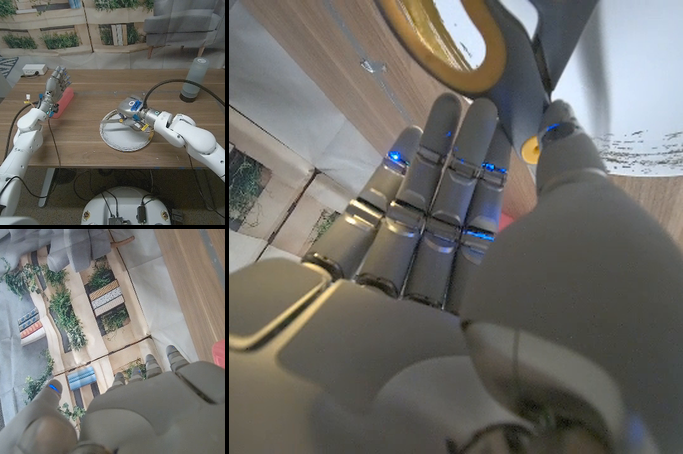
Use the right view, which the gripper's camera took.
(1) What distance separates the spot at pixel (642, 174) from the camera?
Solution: Somewhere near 0.204 m.
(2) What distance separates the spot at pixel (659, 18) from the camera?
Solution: Somewhere near 0.135 m.
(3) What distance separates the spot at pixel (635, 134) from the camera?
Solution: Somewhere near 0.195 m.
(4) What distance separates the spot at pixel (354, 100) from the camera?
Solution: Somewhere near 0.526 m.
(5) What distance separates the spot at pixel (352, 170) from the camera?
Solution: Somewhere near 0.716 m.
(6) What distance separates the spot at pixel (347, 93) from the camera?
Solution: Somewhere near 0.522 m.
